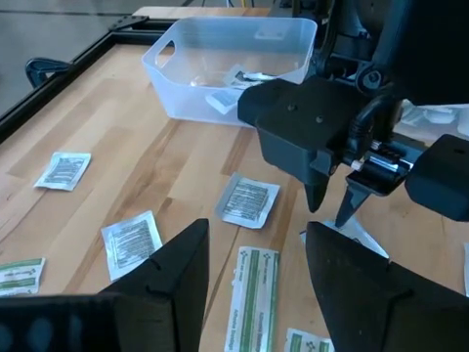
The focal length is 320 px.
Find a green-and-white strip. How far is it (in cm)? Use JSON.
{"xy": [251, 294], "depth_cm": 25.4}
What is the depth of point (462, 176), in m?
0.168
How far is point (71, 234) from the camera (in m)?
0.314
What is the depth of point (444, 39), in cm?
11.4
